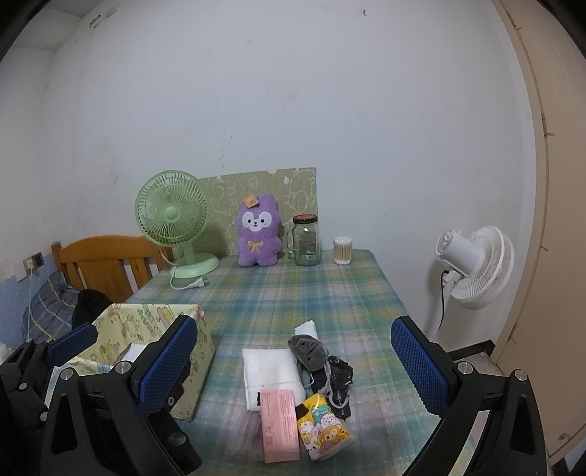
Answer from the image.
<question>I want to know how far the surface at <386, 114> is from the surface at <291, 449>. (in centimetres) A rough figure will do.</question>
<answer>86 cm</answer>
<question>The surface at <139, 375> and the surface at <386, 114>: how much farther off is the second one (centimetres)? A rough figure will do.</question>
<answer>59 cm</answer>
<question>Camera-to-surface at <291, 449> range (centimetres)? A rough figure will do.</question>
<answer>17 cm</answer>
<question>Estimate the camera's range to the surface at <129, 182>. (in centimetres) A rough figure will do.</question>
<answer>75 cm</answer>
